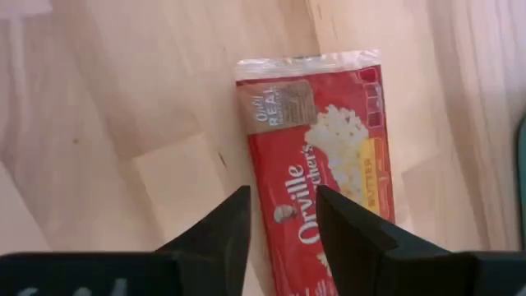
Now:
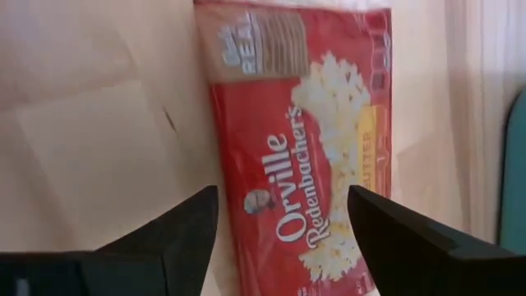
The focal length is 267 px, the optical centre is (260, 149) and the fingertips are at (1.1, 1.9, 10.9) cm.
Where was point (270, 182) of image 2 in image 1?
[292, 199]
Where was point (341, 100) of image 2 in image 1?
[343, 137]
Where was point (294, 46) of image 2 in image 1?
[304, 103]
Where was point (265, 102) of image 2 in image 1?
[286, 143]
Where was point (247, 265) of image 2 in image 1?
[278, 263]
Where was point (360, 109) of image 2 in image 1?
[360, 142]
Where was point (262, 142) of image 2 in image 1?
[285, 171]
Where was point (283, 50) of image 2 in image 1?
[296, 107]
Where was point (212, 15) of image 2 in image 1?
[248, 91]
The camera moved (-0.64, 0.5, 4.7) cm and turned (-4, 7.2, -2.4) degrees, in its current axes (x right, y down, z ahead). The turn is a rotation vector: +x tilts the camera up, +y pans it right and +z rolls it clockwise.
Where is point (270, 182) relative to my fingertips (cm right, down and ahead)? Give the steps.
Same point in image 1: (292, 199)
Lens distortion: small
Without the rotation = (292, 199) rotated by (4, -7.2, 2.4) degrees = (256, 180)
Shift in x = 256 - 270 = -14 px
Pixels from centre = 256 - 260 = -4 px
Depth = (focal length * move right - pixels from centre * move ahead) / shift = (267 * (-0.64) - (-4) * 4.7) / (-14) = (-170.88 - (-18.8)) / (-14) = -152.08 / (-14) = 10.9 cm
Right of the camera = (x - centre x) * depth / focal length = (270 - 260) * 10.9 / 267 = 0.4 cm
Down from the camera = (y - centre y) * depth / focal length = (182 - 149) * 10.9 / 267 = 1.3 cm
Offset = (right, down, depth) - fingertips = (0.4, 1.3, 10.9) - (1.1, 1.9, 10.9) = (-0.7, -0.6, 0.0) cm
Between the fingers? yes
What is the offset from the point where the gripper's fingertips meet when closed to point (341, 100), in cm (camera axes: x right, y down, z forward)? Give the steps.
Same point in image 1: (343, 137)
Lens distortion: small
Without the rotation = (343, 137) rotated by (4, -7.2, 2.4) degrees = (309, 122)
Shift in x = 309 - 341 = -32 px
Pixels from centre = 309 - 260 = 49 px
Depth = (focal length * move right - pixels from centre * move ahead) / shift = (267 * (-0.64) - 49 * 4.7) / (-32) = (-170.88 - 230.3) / (-32) = -401.18 / (-32) = 12.5 cm
Right of the camera = (x - centre x) * depth / focal length = (341 - 260) * 12.5 / 267 = 3.8 cm
Down from the camera = (y - centre y) * depth / focal length = (100 - 149) * 12.5 / 267 = -2.3 cm
Offset = (right, down, depth) - fingertips = (3.8, -2.3, 12.5) - (1.1, 1.9, 10.9) = (2.7, -4.2, 1.6) cm
Between the fingers? no
